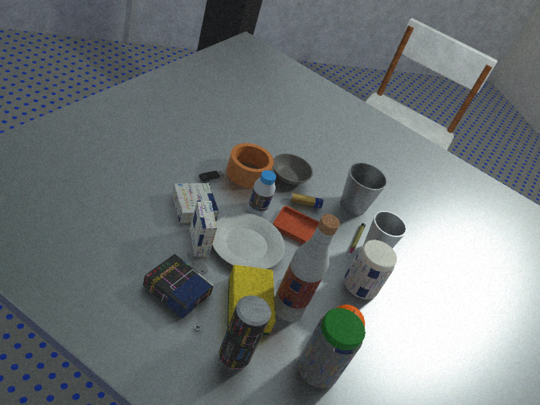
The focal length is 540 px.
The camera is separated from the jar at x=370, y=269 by 99.1 centimeters.
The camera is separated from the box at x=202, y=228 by 96.1 centimeters.
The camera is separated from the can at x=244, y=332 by 79.6 centimeters.
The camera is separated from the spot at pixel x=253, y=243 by 107.0 centimeters.
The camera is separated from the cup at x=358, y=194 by 116.5 centimeters.
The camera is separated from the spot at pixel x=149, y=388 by 81.3 centimeters.
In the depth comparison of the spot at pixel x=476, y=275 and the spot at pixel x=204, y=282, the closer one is the spot at pixel x=204, y=282.
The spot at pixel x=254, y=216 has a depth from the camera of 110.9 centimeters.
